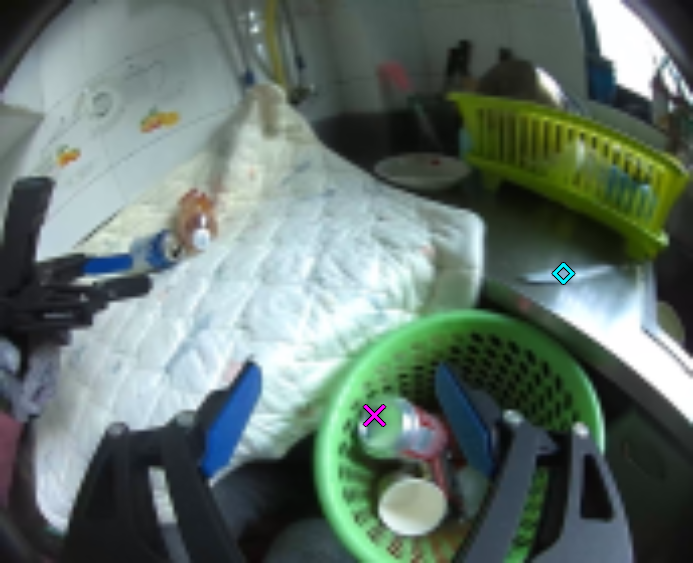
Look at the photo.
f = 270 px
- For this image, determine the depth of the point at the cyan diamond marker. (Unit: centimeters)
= 23.7
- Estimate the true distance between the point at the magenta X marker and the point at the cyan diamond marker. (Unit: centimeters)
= 26.9
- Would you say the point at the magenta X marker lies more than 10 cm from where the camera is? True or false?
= true
